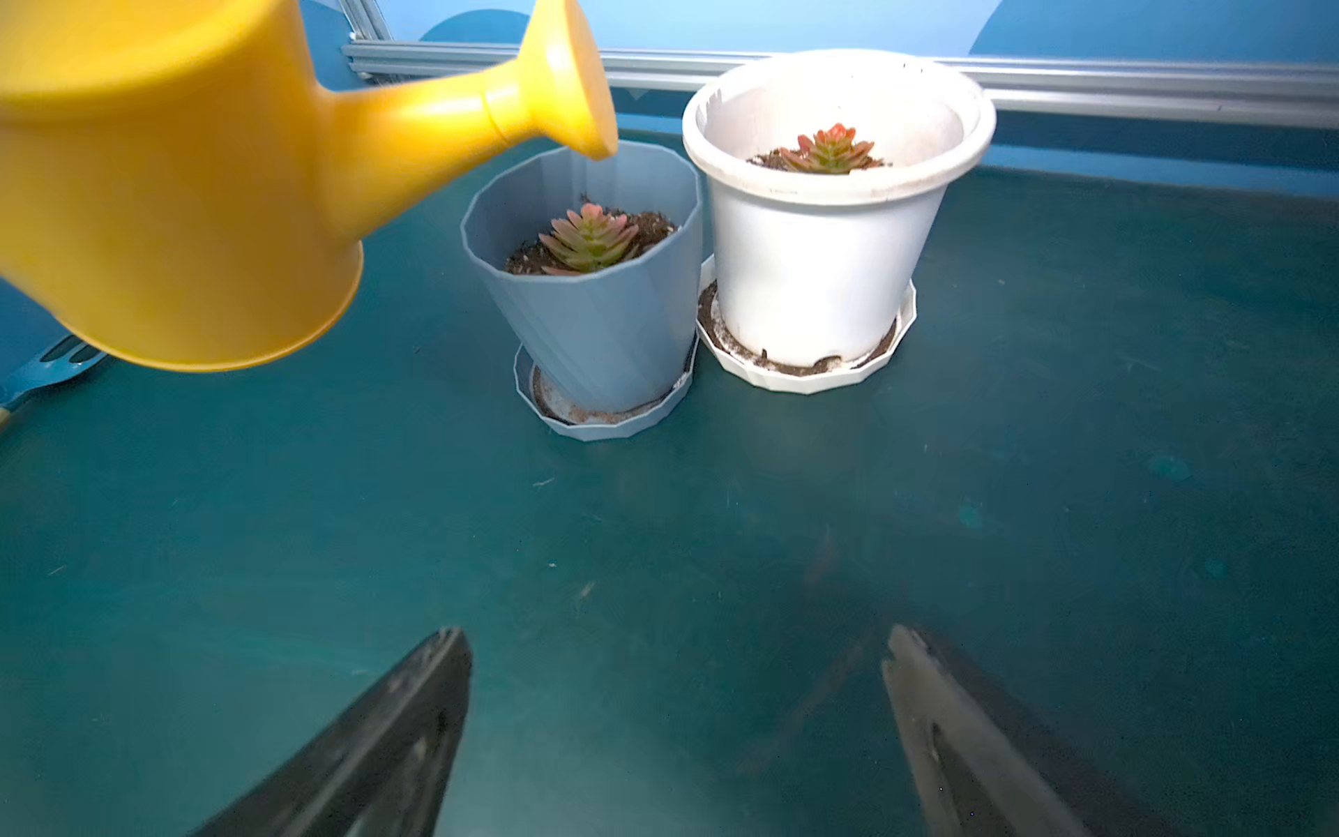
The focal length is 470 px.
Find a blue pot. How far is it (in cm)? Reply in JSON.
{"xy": [600, 341], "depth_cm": 26.7}
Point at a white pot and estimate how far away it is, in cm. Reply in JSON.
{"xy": [819, 239], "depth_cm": 25.3}
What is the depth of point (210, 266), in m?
0.13
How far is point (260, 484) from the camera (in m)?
0.34
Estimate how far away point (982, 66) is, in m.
0.42
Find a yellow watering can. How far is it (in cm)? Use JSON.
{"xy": [182, 217], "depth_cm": 11.6}
